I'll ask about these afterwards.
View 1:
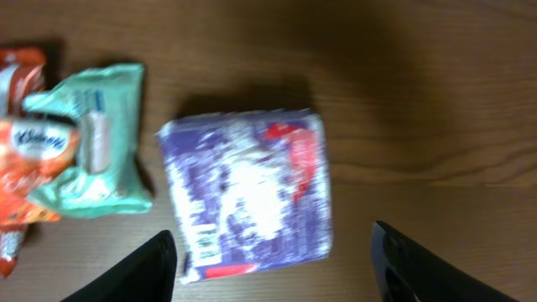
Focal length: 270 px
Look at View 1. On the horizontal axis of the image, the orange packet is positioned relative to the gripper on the left.
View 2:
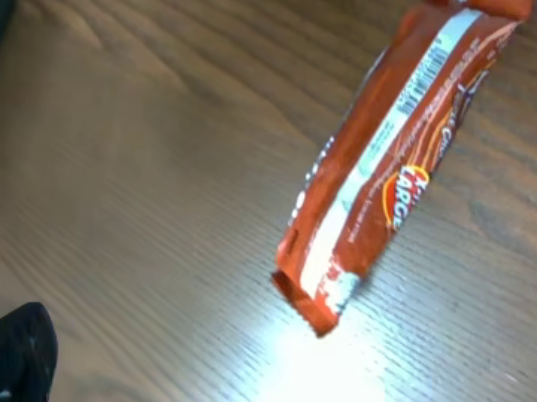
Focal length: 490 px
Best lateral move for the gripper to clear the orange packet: left.
